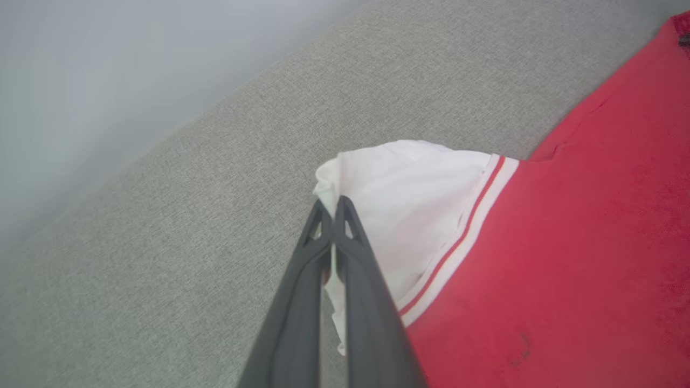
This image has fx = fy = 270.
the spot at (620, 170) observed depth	186 mm
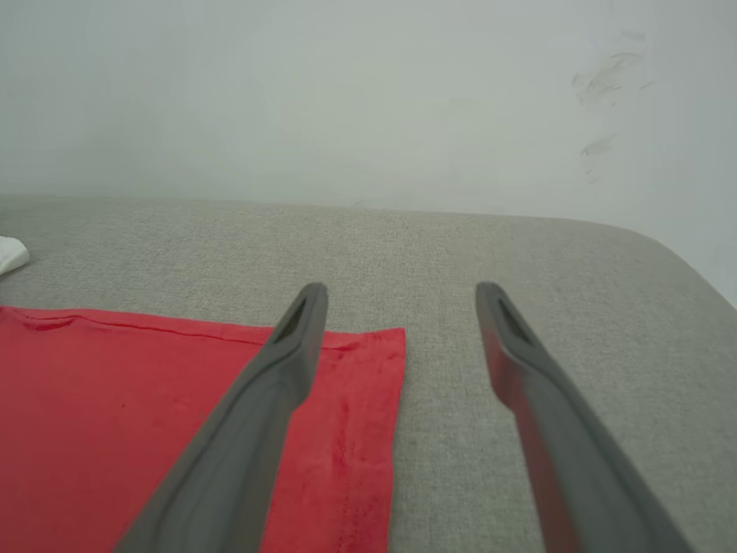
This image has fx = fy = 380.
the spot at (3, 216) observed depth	374 mm
